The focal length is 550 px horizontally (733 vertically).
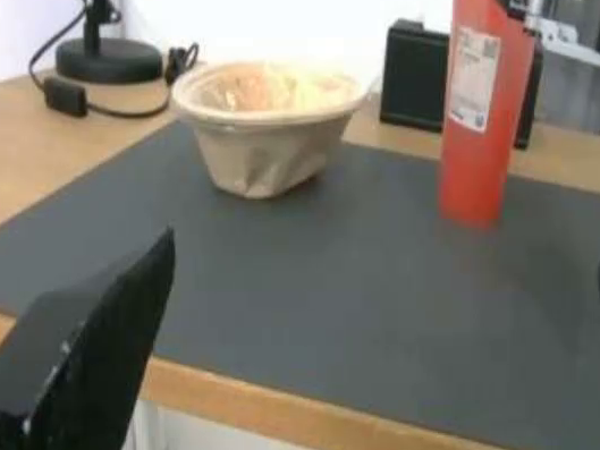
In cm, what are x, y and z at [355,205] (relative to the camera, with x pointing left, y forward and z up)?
(-5.1, 49.2, 1.3)

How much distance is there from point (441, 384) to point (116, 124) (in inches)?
17.48

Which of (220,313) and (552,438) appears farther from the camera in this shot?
(220,313)

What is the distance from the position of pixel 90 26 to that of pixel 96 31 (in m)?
0.010

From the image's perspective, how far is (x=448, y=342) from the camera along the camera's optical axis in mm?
331

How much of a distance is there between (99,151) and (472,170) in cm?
34.5

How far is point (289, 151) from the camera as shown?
460 millimetres

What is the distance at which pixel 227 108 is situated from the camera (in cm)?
53.2

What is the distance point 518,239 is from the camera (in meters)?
0.462

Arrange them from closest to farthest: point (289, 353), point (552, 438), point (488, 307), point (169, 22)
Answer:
point (552, 438), point (289, 353), point (488, 307), point (169, 22)

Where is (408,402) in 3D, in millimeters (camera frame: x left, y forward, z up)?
(-58, 286, -70)

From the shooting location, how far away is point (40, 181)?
47.3 centimetres

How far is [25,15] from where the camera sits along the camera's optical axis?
1044mm

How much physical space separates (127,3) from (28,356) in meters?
1.013

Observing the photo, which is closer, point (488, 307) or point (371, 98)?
point (488, 307)

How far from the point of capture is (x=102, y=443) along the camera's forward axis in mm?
97

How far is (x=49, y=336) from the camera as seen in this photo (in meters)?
0.090

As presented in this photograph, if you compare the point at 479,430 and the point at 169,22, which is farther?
the point at 169,22

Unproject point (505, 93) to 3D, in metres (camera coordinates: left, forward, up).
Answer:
(-0.164, 0.434, 0.079)

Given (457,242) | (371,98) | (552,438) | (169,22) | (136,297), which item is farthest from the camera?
(169,22)

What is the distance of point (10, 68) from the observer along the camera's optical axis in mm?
1075

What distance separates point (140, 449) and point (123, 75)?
2.045ft

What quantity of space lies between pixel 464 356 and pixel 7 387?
0.280 meters
